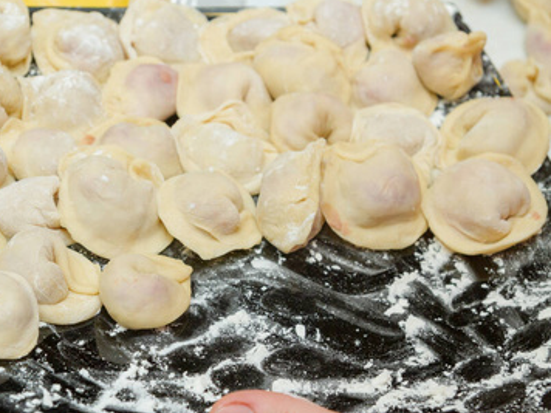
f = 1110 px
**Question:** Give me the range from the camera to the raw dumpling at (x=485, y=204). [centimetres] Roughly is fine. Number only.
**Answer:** 45

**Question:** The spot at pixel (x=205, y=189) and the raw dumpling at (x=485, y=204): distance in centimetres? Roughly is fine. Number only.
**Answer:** 11

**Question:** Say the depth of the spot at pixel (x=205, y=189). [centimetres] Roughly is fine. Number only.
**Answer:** 44

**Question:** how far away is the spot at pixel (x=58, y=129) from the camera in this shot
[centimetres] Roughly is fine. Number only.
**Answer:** 47

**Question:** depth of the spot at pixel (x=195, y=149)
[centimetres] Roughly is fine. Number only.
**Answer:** 47

